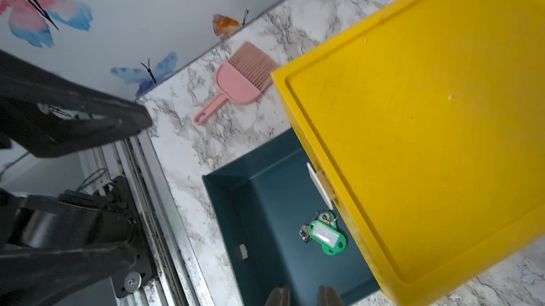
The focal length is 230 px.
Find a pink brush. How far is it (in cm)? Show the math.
Pixel: (243, 78)
Endpoints: (211, 116), (263, 53)
Span in pixels = sqrt((263 - 211)^2 + (116 - 53)^2) = 82 px
Actual span ≈ 16.3 cm
Depth = focal length * actual span / span in pixels = 230 * 16.3 / 82 = 45.7 cm
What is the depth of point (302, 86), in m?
0.183
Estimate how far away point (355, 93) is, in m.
0.174
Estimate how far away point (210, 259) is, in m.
0.382
